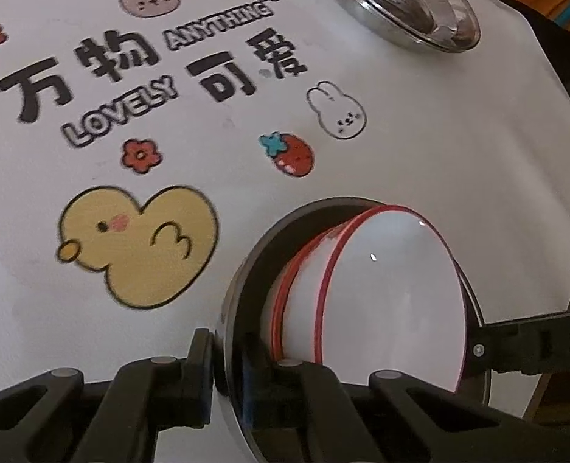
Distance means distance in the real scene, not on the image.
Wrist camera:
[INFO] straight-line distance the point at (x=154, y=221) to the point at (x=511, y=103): 14 inches
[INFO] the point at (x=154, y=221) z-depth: 8 inches
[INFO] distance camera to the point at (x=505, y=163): 14 inches
